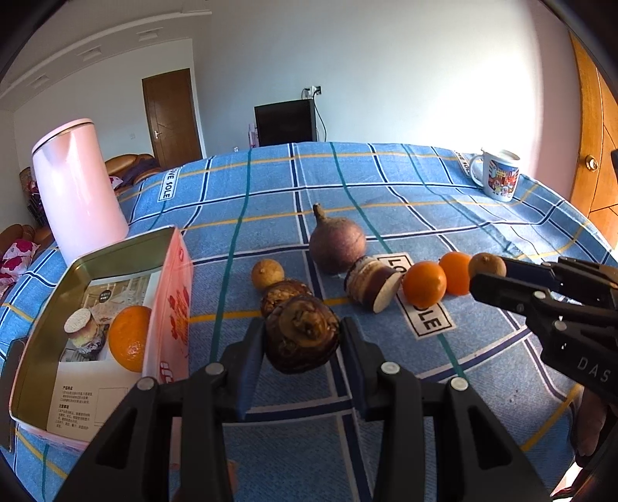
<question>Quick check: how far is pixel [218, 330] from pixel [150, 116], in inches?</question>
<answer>approx. 175.8 inches</answer>
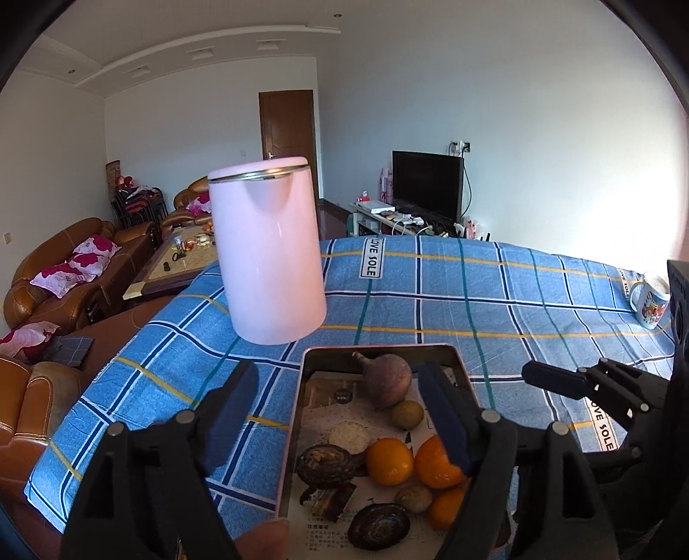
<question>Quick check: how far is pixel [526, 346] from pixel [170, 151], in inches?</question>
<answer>approx. 175.8 inches</answer>
